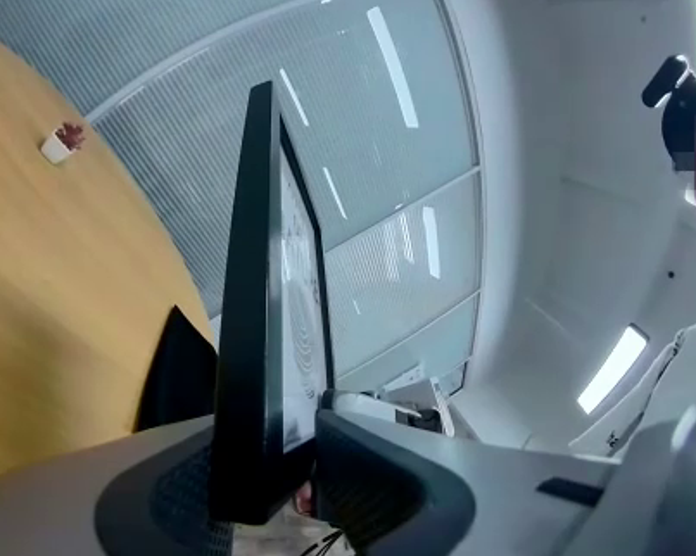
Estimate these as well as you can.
**Question:** Is the surface at x=493, y=166 farther from the camera than the surface at x=220, y=273, or is it the other way around?
a) the surface at x=493, y=166
b) the surface at x=220, y=273
**Answer:** a)

**Question:** How far from the camera would you say the surface at x=221, y=152 is?
a) 186.1 centimetres
b) 94.3 centimetres
**Answer:** b)

**Question:** Would the surface at x=373, y=87 be farther from the viewpoint than the surface at x=106, y=199?
a) Yes
b) No
**Answer:** a)

**Question:** What's the distance from my viewpoint to the surface at x=123, y=396?
a) 5.2 centimetres
b) 23.8 centimetres
c) 11.1 centimetres
**Answer:** b)

**Question:** How far is the surface at x=145, y=240 from where the picture was taken?
a) 52.5 centimetres
b) 10.7 centimetres
c) 30.9 centimetres
d) 18.1 centimetres
**Answer:** a)

